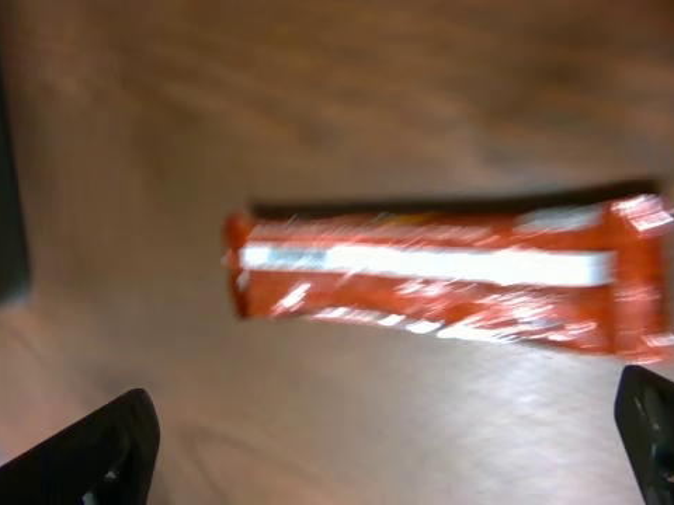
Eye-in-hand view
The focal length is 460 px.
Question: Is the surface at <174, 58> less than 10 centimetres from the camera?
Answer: nope

